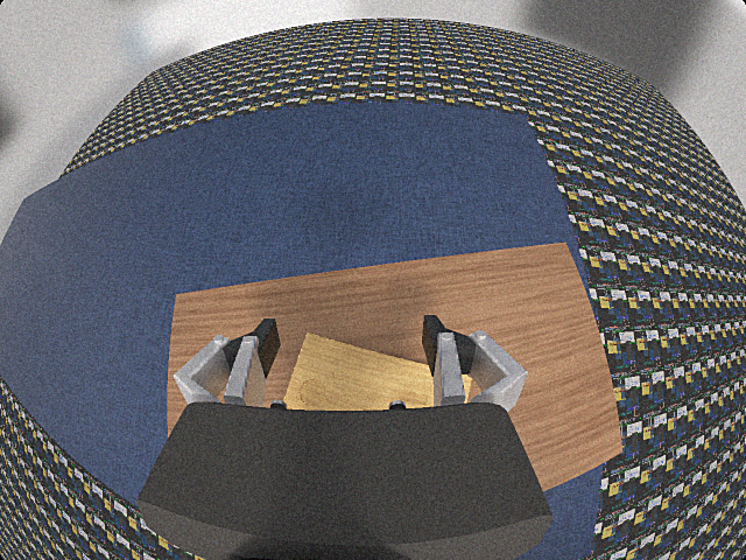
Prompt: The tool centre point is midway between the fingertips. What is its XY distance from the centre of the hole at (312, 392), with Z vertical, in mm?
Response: 51

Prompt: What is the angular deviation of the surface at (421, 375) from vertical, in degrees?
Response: 90

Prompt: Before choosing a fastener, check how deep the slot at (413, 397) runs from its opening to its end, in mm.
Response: 4

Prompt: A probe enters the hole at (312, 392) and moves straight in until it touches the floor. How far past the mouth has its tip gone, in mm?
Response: 3

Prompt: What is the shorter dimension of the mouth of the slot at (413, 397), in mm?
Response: 9

